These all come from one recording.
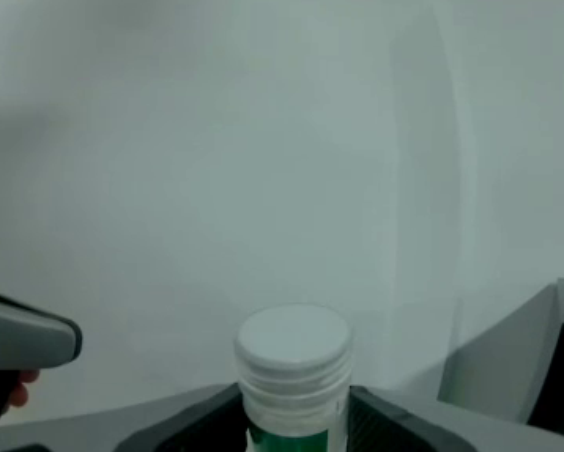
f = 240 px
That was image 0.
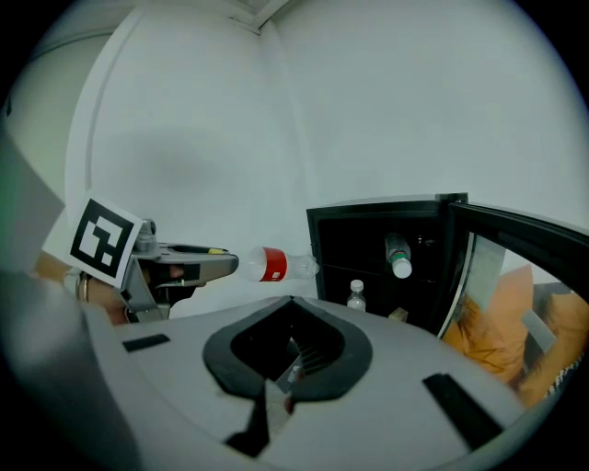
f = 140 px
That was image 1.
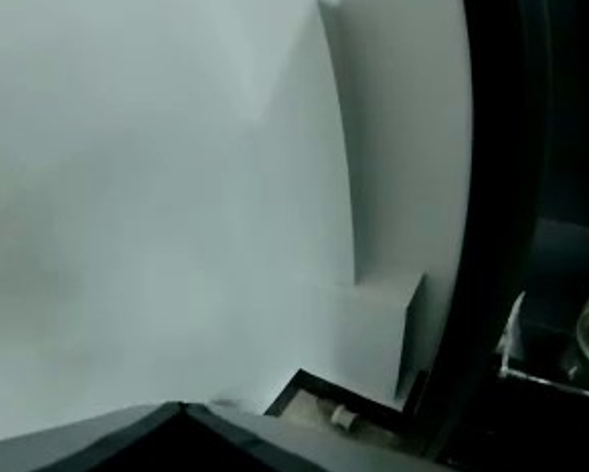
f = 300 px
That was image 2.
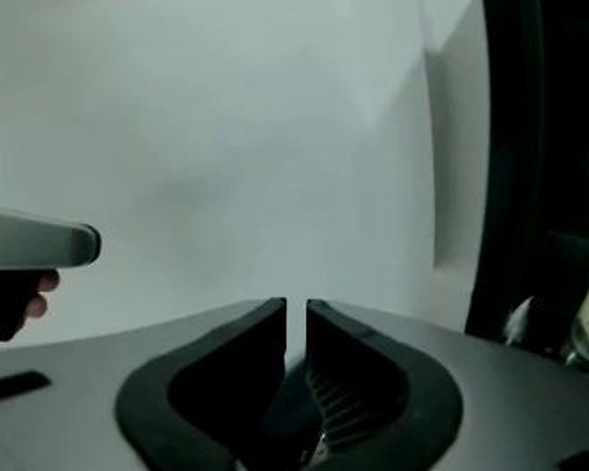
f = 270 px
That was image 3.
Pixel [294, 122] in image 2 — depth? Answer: Pixel [294, 122] in image 2 appears at a camera distance of 484 mm.
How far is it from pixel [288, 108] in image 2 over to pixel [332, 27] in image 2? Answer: The 3D distance between pixel [288, 108] in image 2 and pixel [332, 27] in image 2 comes to 137 mm.
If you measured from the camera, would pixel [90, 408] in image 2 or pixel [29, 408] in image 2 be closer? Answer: Between pixel [29, 408] in image 2 and pixel [90, 408] in image 2, the nearer to the camera turns out to be pixel [29, 408] in image 2.
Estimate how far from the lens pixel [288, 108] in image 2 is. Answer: The distance between the lens and pixel [288, 108] in image 2 is 475 mm.
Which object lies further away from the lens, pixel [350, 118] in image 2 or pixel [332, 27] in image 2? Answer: As for pixel [350, 118] in image 2 and pixel [332, 27] in image 2, the farther away is pixel [350, 118] in image 2.
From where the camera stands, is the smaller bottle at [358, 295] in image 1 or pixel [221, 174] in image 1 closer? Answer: Between the smaller bottle at [358, 295] in image 1 and pixel [221, 174] in image 1, the one more in the foreground is the smaller bottle at [358, 295] in image 1.
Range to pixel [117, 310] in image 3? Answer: Pixel [117, 310] in image 3 lies at roughly 368 mm from the camera.
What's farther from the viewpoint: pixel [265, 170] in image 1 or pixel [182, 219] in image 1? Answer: Of pixel [265, 170] in image 1 and pixel [182, 219] in image 1, the one with the larger depth is pixel [265, 170] in image 1.
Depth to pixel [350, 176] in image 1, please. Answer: The distance between the lens and pixel [350, 176] in image 1 is 611 mm.
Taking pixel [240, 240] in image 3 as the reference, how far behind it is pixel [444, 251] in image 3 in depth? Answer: Taking pixel [240, 240] in image 3 as the reference, pixel [444, 251] in image 3 is farther away by 147 mm.
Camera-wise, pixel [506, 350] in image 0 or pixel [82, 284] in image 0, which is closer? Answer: In the depth comparison of pixel [506, 350] in image 0 and pixel [82, 284] in image 0, the closer one is pixel [82, 284] in image 0.
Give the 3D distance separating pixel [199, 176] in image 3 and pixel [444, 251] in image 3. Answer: The direct distance between pixel [199, 176] in image 3 and pixel [444, 251] in image 3 works out to 559 mm.
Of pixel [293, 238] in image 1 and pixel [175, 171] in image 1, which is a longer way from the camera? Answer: Checking pixel [293, 238] in image 1 against pixel [175, 171] in image 1, the farther from the camera turns out to be pixel [293, 238] in image 1.
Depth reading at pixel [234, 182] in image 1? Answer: Pixel [234, 182] in image 1 sits 588 mm from the camera.
